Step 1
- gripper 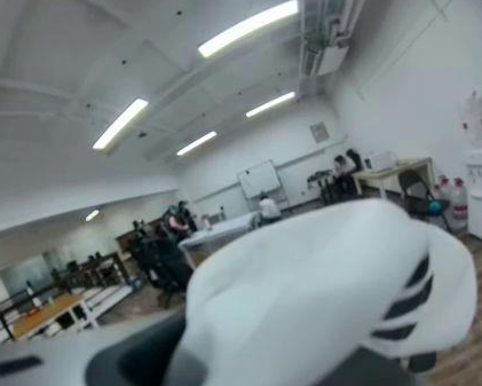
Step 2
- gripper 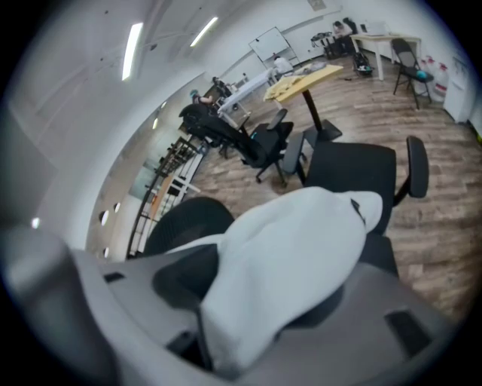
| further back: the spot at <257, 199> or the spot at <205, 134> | the spot at <205, 134> |
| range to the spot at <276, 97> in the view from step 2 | 76 cm |
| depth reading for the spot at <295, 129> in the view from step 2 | 151 cm |
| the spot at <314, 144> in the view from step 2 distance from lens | 115 cm |
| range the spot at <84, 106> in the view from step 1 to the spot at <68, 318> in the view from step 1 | 395 cm |
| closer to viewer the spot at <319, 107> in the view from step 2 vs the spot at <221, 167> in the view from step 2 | the spot at <319, 107> in the view from step 2 |
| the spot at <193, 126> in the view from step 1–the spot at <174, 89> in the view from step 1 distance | 191 cm |
